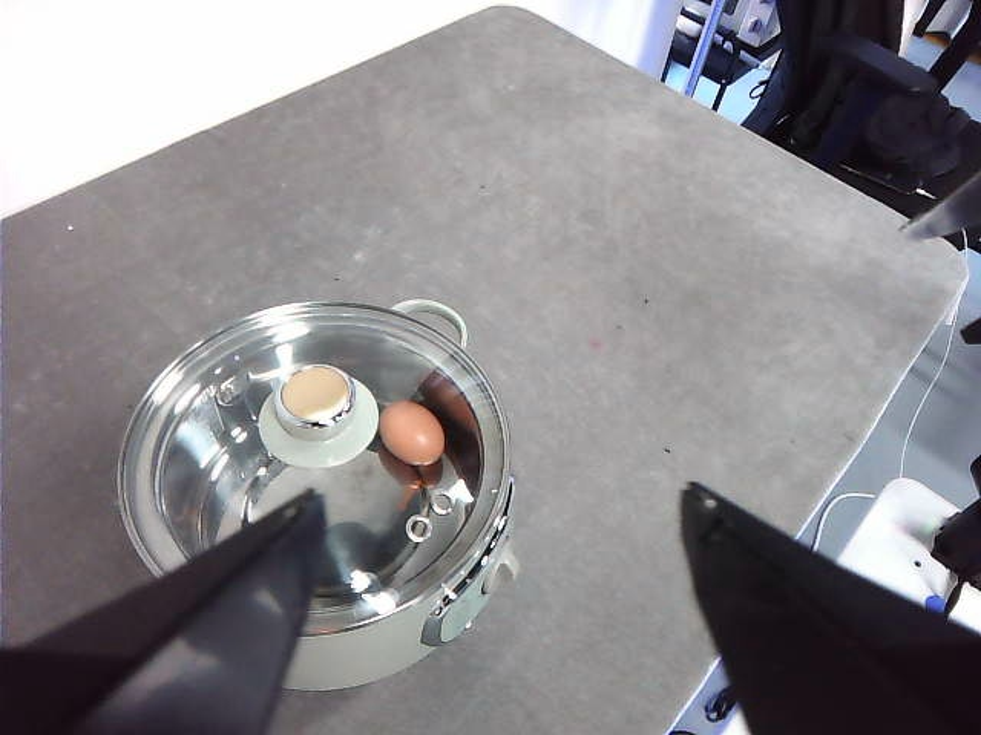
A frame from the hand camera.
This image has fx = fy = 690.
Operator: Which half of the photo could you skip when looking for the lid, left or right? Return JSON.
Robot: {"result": "right"}
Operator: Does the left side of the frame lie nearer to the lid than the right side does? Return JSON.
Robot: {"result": "yes"}
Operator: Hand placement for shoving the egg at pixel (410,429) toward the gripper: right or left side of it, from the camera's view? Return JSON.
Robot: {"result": "left"}
